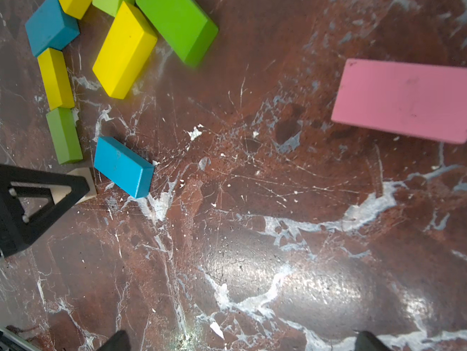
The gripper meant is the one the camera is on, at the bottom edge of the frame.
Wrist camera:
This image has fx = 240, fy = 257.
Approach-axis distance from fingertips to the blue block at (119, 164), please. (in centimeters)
Around 14.2 cm to go.
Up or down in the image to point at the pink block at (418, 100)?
Nudge it up.
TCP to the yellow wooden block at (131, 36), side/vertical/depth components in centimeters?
8.5 cm to the left, 11.2 cm up and 15.2 cm forward in the hand's frame.
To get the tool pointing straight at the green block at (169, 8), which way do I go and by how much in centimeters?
Approximately 5.0 cm to the left and 12.5 cm up.
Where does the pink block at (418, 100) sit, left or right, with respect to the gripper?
right
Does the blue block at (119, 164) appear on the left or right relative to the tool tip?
For the blue block at (119, 164), it's left.
